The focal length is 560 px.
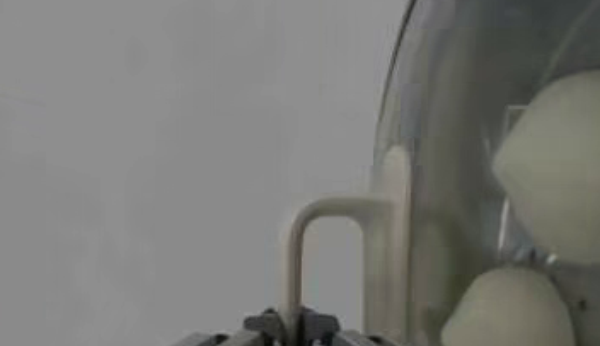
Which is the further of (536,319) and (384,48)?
(384,48)

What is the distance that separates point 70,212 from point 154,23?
0.193 meters

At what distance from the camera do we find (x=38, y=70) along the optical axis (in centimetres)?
51.0

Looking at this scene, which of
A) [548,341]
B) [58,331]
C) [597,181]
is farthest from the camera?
[58,331]

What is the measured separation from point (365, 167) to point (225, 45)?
17.5 cm

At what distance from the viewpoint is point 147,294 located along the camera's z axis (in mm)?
508

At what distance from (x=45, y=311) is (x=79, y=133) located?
166mm

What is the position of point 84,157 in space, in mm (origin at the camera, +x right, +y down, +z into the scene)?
(-201, -14, 510)

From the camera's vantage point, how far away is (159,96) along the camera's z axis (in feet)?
1.703

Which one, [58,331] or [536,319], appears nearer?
[536,319]

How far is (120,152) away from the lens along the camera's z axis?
1.683 ft

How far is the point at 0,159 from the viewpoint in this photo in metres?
0.502

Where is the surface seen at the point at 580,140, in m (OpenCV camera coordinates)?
(0.108, -0.012, 0.222)

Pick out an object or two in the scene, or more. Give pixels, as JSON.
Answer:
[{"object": "cover", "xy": [537, 70]}]

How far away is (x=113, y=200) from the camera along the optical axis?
1.674ft

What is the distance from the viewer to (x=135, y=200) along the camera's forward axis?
0.512m

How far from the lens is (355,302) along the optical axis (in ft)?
1.727
